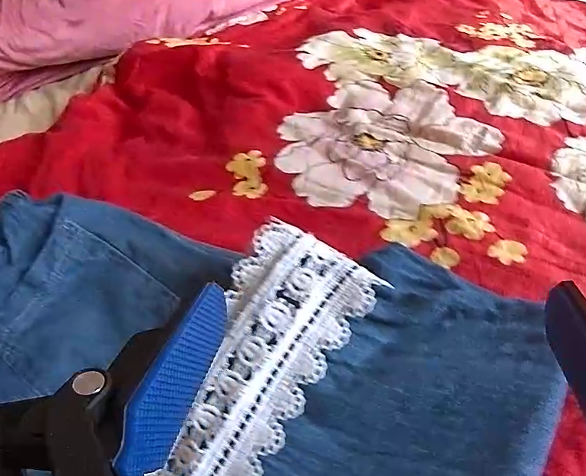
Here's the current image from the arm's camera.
Please tell me the depth of pixel (505, 391) as seen from the camera. (Unit: meters) Answer in a sentence.
It's roughly 0.182 m from the lens.
Please tell me the depth of pixel (384, 226) as seen from the camera. (Unit: meters) Answer in a sentence.
It's roughly 0.290 m from the lens.
Please tell me the depth of pixel (236, 170) as seen from the camera. (Unit: meters) Answer in a sentence.
It's roughly 0.349 m from the lens.
Please tell me the depth of pixel (320, 225) as seen from the camera. (Unit: meters) Answer in a sentence.
It's roughly 0.301 m from the lens.
Please tell me the depth of pixel (122, 401) as seen from the camera. (Unit: meters) Answer in a sentence.
It's roughly 0.081 m from the lens.
